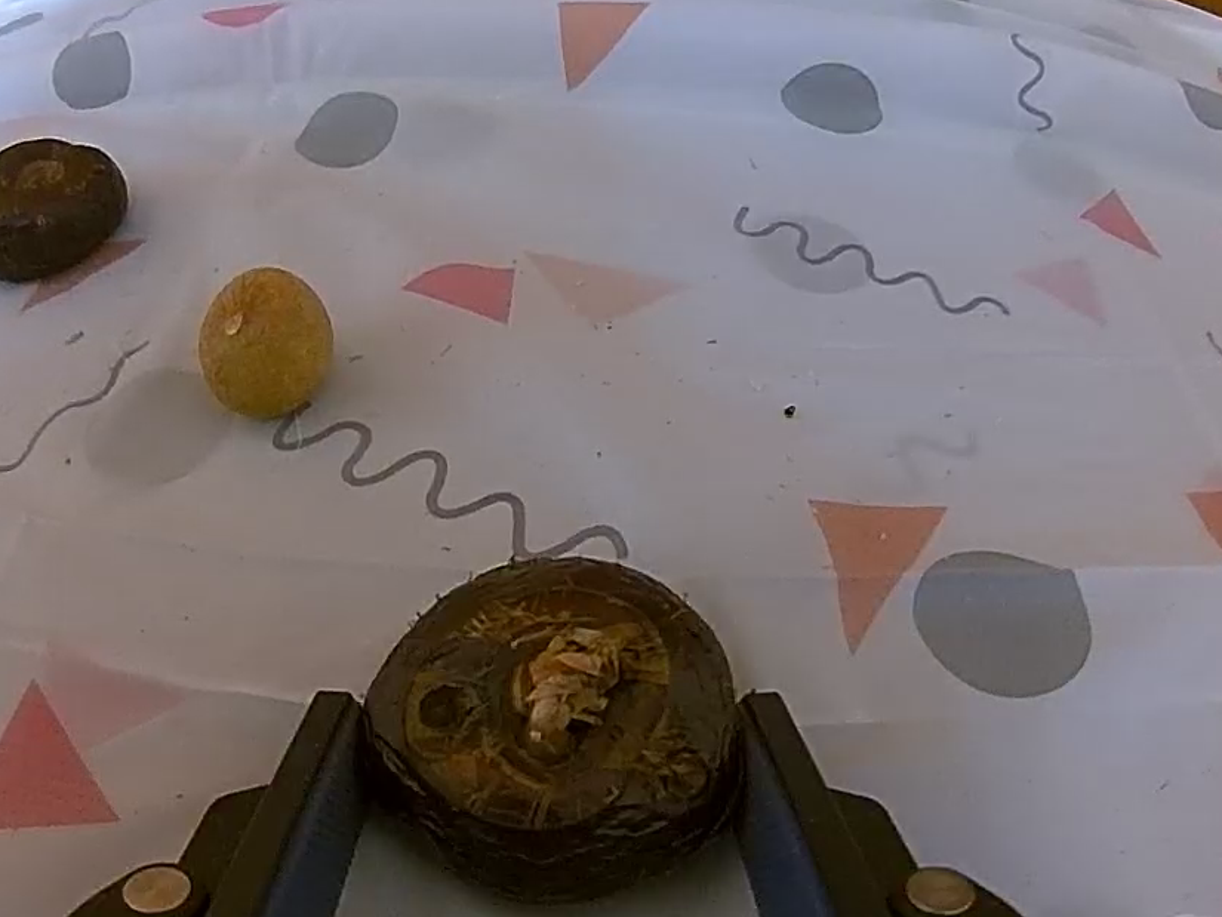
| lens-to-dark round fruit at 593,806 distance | 3.8 in |
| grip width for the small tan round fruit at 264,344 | 1.0 in |
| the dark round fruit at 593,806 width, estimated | 1.7 in |
